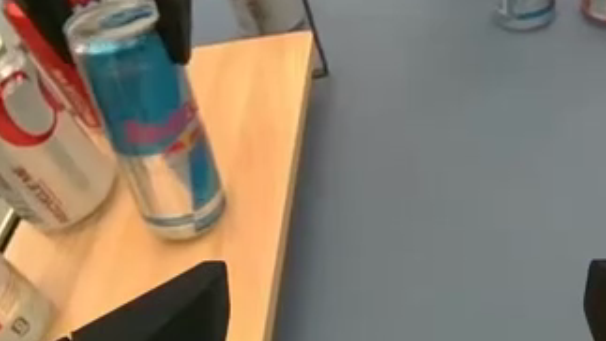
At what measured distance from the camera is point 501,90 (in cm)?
46.5

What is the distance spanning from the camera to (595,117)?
0.42 meters

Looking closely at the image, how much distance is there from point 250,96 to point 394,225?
0.496ft

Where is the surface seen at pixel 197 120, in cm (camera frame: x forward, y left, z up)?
(35.2, 5.9, 2.8)

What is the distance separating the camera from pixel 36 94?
0.37 metres

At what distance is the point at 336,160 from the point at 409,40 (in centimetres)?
15.0

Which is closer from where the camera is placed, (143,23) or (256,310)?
(143,23)

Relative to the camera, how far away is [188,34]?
1.035 ft

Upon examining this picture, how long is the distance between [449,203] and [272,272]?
0.13 meters

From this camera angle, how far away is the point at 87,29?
0.32 meters

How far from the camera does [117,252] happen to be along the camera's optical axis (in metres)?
0.39

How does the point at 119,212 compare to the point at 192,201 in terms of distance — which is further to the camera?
the point at 119,212

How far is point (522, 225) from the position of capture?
0.38 metres

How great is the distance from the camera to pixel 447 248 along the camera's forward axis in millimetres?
382

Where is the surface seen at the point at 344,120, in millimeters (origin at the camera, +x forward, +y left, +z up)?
(489, -34, 40)

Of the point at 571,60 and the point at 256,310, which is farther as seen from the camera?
the point at 571,60

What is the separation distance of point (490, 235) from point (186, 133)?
19.7 centimetres
